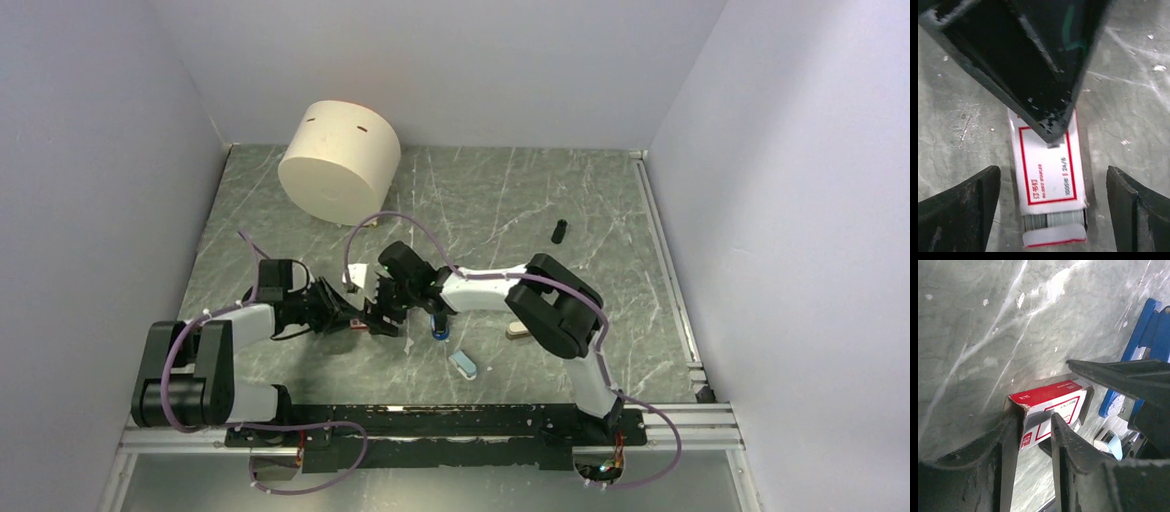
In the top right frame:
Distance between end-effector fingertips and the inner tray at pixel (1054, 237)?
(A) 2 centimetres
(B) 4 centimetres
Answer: B
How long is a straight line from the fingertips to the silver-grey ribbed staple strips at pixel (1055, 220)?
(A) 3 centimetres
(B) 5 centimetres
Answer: A
